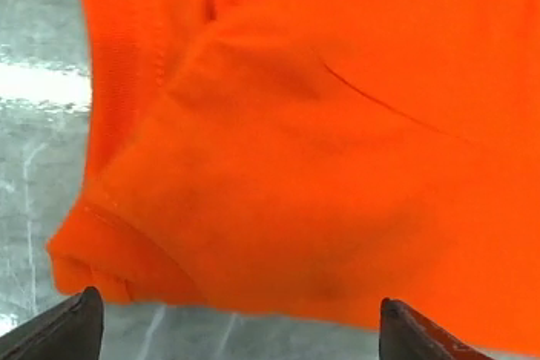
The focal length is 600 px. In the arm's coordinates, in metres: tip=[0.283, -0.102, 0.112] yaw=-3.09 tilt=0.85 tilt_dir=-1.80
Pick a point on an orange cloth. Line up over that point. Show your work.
Orange cloth: pixel (457, 92)
Going straight down, the gripper lands at: (188, 272)
Offset right in the picture ≈ 0.116 m
Offset up in the picture ≈ 0.072 m
Picture right, in the arm's axes = (cos(yaw), sin(yaw)) = (cos(-3.09), sin(-3.09)) = (-0.999, -0.052)
Picture up, in the arm's axes = (-sin(yaw), cos(yaw)) = (0.052, -0.999)
Move = offset right × picture right + offset up × picture up = 0.116 × (-0.999, -0.052) + 0.072 × (0.052, -0.999) = (-0.112, -0.078) m
Target = tip + move = (0.283, -0.102) + (-0.112, -0.078) = (0.171, -0.180) m
Distance to move = √((-0.112)² + (-0.078)²) = 0.136 m
Lined up before moving (within 0.02 m)? 0.136 ≥ 0.02, so no
